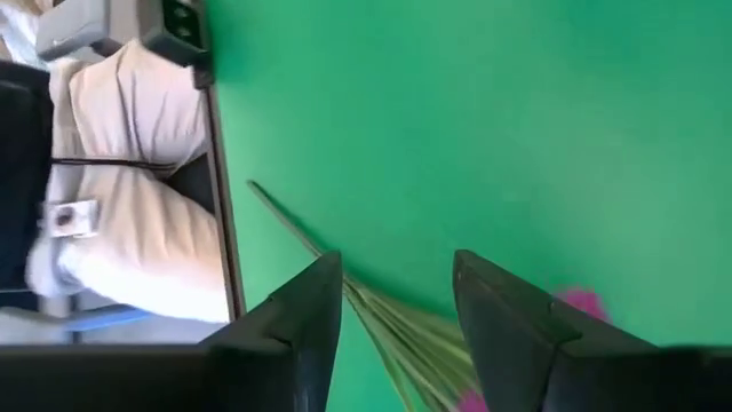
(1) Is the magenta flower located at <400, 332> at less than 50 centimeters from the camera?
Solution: yes
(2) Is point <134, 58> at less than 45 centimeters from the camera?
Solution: no
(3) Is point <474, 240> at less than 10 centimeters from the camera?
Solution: no
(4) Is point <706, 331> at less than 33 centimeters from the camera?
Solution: yes
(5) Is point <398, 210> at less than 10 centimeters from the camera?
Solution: no
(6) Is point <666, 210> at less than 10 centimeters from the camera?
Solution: no
